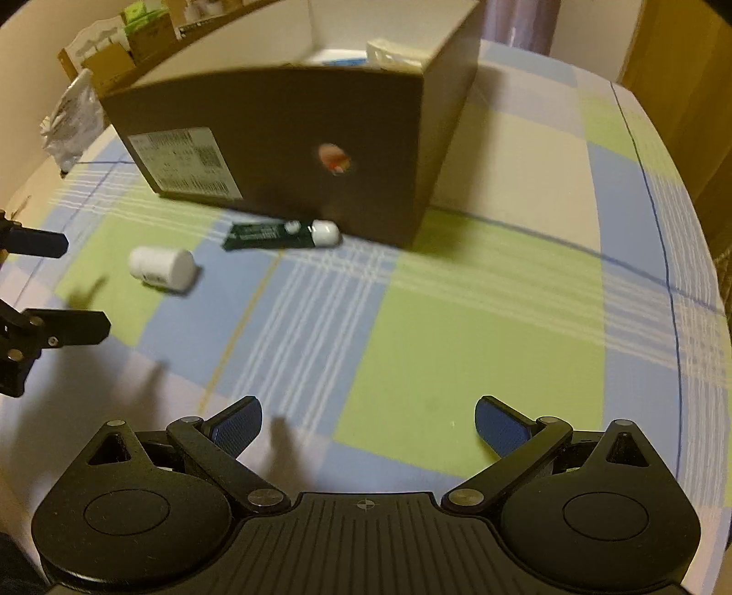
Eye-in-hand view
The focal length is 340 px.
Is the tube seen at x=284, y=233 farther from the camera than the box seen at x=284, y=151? yes
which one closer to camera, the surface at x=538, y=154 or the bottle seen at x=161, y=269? the bottle seen at x=161, y=269
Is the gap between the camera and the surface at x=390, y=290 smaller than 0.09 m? no
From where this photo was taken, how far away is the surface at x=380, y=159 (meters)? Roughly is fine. about 0.15 m
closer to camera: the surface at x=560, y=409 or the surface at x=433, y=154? the surface at x=560, y=409
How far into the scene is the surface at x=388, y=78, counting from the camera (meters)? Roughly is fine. about 0.11 m
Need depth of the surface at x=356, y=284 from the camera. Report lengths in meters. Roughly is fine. about 0.20 m
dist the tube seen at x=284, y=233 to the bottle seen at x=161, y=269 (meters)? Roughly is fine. about 0.08 m
